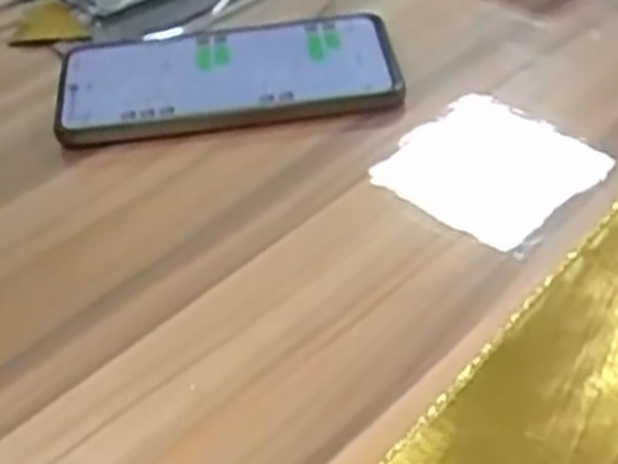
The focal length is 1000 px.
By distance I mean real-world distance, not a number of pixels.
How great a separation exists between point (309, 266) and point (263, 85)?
0.448 feet

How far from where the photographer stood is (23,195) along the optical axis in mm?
453

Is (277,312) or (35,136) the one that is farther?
(35,136)

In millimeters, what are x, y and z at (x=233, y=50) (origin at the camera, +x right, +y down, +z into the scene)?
(-39, -95, 520)

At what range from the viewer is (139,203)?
17.64 inches

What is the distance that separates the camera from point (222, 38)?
0.53 m

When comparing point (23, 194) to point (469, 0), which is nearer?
point (23, 194)

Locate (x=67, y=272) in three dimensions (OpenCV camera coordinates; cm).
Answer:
(-10.2, 1.7, 42.1)

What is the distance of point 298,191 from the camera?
0.45 metres

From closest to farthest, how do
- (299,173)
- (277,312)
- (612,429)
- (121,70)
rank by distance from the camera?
(612,429)
(277,312)
(299,173)
(121,70)

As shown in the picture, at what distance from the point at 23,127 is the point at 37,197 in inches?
1.77

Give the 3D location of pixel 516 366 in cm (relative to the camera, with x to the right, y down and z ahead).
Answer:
(7.0, 4.5, 33.6)

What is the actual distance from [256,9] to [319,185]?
0.19 metres

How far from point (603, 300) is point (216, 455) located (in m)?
0.14

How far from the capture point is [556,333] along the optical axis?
342 millimetres

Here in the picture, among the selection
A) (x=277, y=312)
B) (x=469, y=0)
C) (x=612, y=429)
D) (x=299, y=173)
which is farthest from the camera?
(x=469, y=0)

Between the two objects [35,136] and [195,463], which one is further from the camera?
[35,136]

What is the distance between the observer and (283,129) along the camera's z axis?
0.47m

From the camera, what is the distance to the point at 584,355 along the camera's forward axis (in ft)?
1.11

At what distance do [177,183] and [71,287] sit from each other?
7.0 cm

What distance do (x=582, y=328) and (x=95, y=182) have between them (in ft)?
0.76

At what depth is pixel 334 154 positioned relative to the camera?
453 mm

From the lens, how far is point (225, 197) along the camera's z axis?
0.45 m
